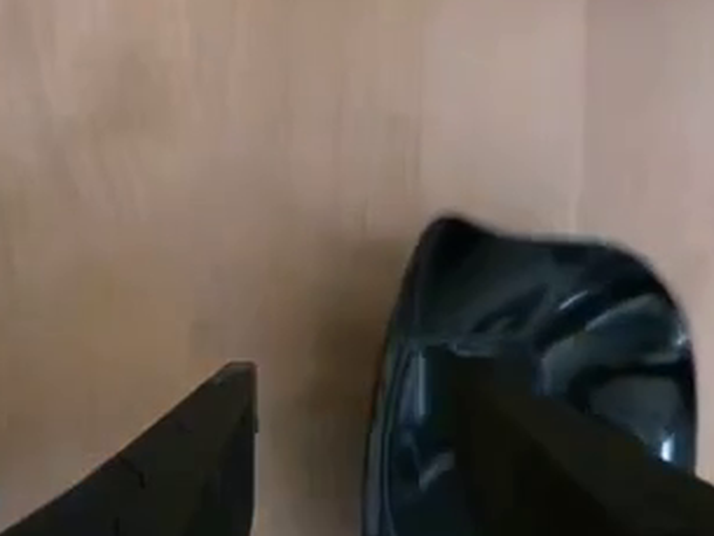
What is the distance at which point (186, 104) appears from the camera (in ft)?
0.412

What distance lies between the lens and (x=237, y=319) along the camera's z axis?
5.35 inches

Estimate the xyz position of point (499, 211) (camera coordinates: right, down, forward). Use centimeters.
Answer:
(3.1, -1.2, 17.1)

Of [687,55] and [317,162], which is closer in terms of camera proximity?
[317,162]

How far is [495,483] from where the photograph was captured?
90 millimetres

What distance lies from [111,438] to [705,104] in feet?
0.558

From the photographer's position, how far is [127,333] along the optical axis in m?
0.124

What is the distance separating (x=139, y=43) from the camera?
120mm

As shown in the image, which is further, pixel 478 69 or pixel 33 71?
pixel 478 69

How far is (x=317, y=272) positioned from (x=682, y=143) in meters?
0.112

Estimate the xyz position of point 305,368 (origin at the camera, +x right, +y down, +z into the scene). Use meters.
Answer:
(-0.010, 0.019, 0.146)

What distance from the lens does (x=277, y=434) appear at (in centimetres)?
14.4

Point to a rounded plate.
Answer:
[577, 340]

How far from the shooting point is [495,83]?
16.3cm

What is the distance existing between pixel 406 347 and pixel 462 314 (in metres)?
0.013

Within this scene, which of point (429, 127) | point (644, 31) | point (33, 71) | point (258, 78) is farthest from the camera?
point (644, 31)

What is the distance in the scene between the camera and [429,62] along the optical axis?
0.502 ft

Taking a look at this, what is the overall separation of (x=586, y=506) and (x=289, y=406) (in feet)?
0.271
